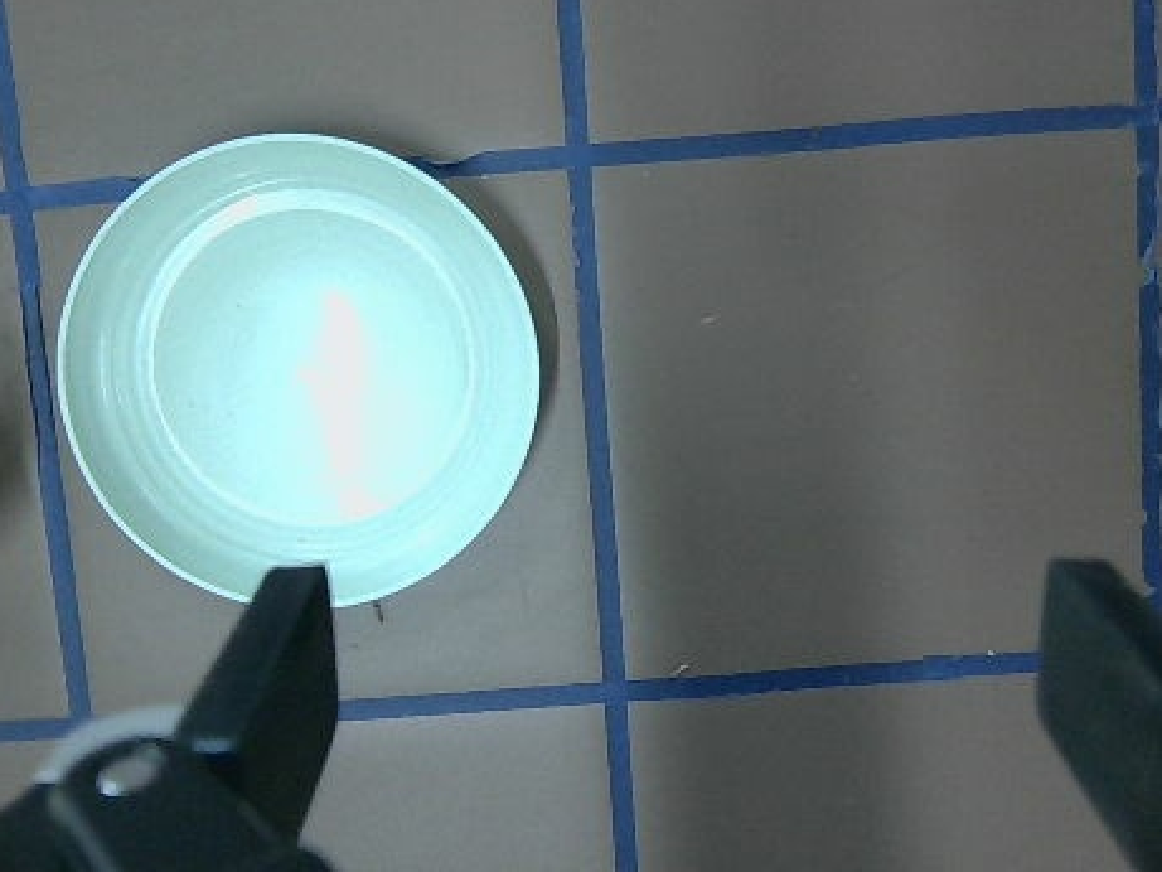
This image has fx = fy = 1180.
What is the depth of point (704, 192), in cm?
49.6
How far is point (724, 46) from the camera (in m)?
0.490
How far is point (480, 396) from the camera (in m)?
0.496
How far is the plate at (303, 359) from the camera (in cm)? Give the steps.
Real size ~ 19.6 cm
Opposite edges: (59, 369), (538, 369)
Apparent size = 538 - 59 = 479 px
Distance = focal length * real size / apparent size = 1180 * 19.6 / 479 = 48.3 cm
